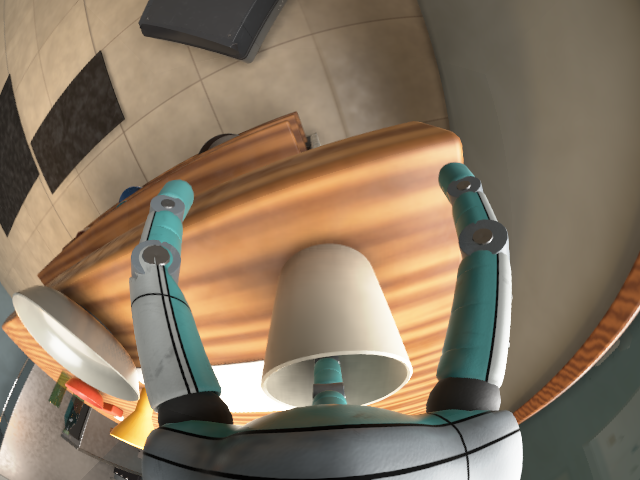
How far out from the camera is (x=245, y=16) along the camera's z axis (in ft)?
1.67

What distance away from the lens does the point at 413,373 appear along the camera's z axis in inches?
12.00

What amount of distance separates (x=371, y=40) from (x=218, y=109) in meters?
0.71

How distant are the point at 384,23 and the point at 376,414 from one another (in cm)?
117.5

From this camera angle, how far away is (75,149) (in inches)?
32.54

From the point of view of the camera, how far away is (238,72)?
31.67 inches

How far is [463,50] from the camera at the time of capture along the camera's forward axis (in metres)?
0.59

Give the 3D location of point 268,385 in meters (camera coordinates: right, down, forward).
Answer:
(-0.029, 0.083, 0.120)

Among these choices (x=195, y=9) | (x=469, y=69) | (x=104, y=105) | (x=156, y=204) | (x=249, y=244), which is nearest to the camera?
(x=156, y=204)

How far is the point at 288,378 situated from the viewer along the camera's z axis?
0.476ft

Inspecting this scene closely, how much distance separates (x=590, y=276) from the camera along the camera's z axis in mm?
359

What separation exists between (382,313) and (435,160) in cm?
10.3

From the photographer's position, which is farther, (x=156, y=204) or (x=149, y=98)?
(x=149, y=98)

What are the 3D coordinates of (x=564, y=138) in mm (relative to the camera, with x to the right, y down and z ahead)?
(618, -257, 356)

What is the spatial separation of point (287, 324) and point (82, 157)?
63.27 inches

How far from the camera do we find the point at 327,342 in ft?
0.33

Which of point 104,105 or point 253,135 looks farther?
point 104,105

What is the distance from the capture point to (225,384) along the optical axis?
290mm

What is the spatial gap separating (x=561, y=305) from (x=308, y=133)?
45.80 inches

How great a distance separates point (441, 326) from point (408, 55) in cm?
106.5

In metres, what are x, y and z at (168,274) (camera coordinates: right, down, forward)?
(-0.046, 0.010, 0.064)

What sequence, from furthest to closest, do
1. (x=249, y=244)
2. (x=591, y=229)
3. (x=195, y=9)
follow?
(x=195, y=9) → (x=591, y=229) → (x=249, y=244)

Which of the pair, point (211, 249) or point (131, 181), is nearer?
point (211, 249)
